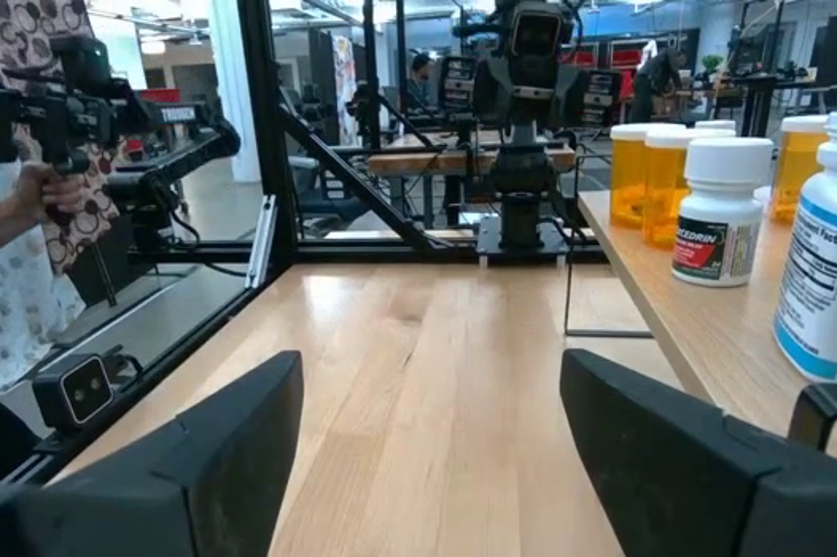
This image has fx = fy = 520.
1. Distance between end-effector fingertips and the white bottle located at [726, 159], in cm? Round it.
roughly 20 cm
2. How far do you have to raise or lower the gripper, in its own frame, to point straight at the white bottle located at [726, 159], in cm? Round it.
3 cm up
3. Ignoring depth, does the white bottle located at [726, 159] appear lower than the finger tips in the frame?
no
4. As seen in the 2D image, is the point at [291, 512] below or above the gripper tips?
below
